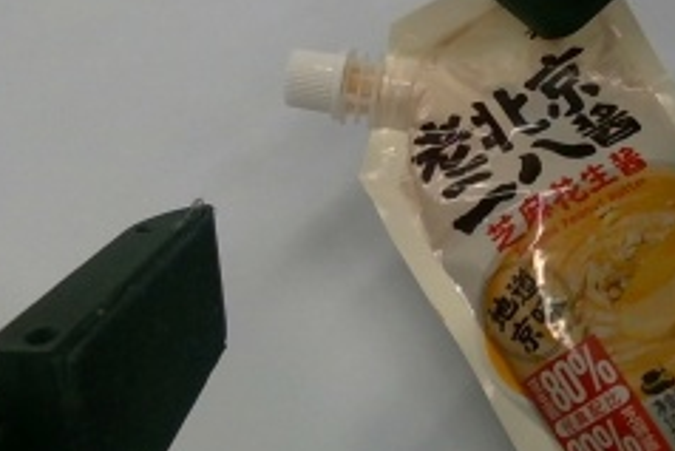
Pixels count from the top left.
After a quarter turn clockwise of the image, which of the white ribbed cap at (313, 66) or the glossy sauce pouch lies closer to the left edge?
the glossy sauce pouch
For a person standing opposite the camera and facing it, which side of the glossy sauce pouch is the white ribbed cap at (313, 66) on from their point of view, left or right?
right
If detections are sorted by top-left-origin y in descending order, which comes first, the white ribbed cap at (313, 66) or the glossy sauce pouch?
the glossy sauce pouch
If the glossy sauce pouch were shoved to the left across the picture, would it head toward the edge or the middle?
the middle
